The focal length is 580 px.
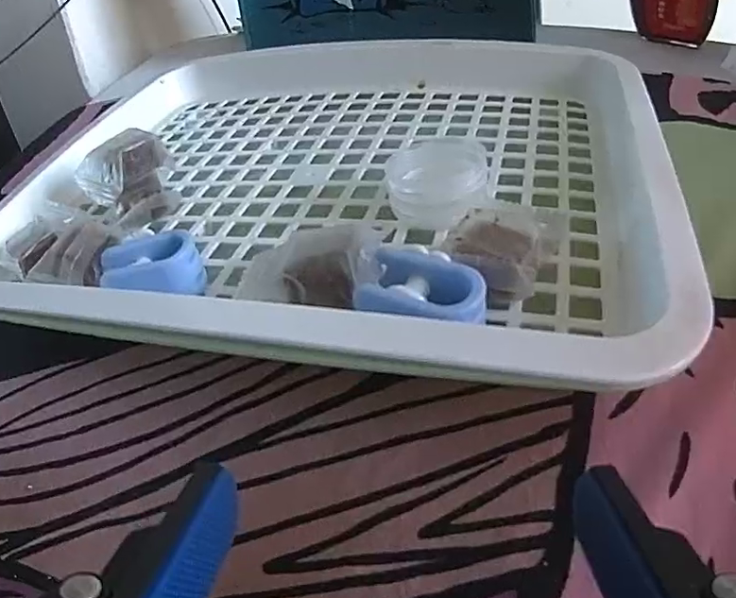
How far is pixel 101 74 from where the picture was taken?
528 millimetres

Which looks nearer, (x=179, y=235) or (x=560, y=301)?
(x=560, y=301)

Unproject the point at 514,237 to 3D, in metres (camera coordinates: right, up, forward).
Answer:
(0.048, 0.020, 0.186)

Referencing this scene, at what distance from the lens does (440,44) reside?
12.96 inches

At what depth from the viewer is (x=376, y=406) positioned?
0.591 feet

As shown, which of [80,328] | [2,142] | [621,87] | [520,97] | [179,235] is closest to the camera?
[80,328]

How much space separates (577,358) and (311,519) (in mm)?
84

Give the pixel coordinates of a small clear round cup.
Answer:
(439, 178)

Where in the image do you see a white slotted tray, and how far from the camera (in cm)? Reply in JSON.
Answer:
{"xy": [641, 211], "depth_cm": 18.9}

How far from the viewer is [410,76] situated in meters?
0.34

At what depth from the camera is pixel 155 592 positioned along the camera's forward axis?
7.5cm

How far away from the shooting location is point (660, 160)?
20.3 centimetres

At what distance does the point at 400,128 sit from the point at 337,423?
0.598 feet

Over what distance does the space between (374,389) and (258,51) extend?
281mm

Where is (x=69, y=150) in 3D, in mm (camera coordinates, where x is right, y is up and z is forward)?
(-174, 86, 297)

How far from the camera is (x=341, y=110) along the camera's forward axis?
32.8 cm

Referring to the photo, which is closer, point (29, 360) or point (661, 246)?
point (661, 246)

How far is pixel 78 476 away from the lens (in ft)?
0.57

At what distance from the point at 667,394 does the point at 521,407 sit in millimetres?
48
